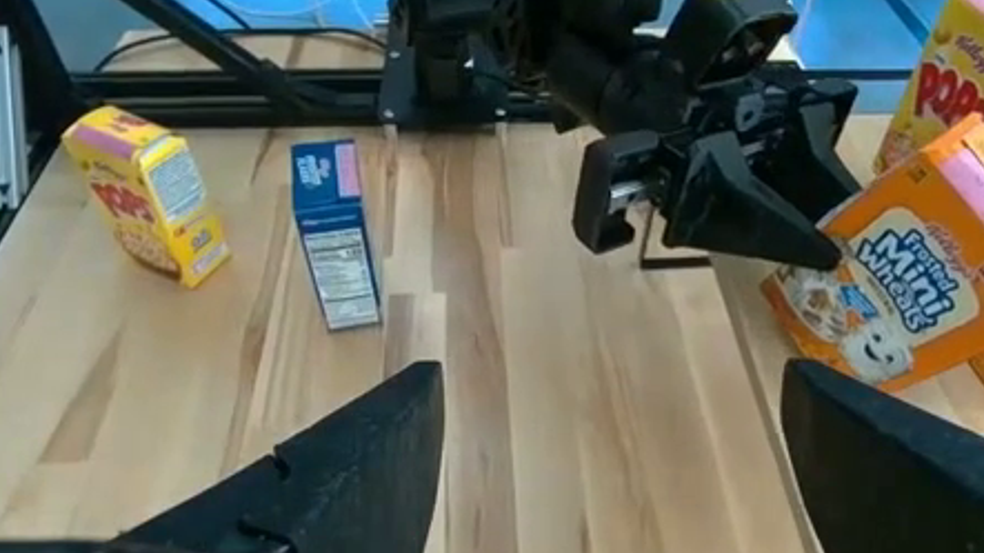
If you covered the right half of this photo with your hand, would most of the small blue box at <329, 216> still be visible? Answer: Yes.
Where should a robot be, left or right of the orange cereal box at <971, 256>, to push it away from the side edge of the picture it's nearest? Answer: Right.
